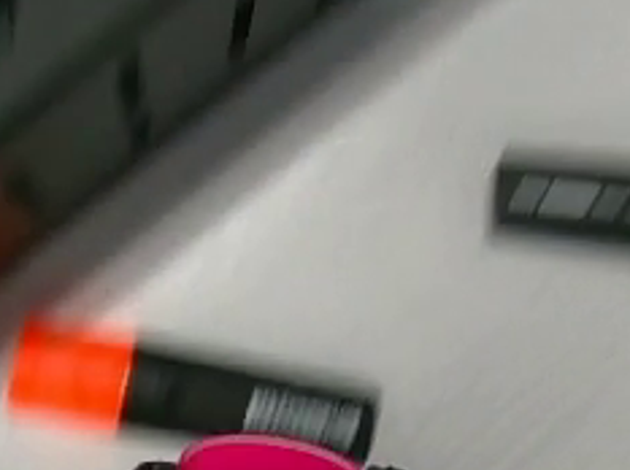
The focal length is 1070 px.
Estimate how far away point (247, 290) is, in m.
0.321
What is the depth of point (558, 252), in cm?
33.2
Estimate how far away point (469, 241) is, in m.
0.329
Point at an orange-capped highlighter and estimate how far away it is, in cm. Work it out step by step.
Location: (101, 379)
Endpoints: (13, 362), (371, 433)
Apparent size = sqrt((371 - 13)^2 + (433 - 362)^2) = 365 px
Physical size ≈ 10.6 cm
Distance from the camera = focal length * physical size / apparent size = 1070 * 10.6 / 365 = 31.1 cm
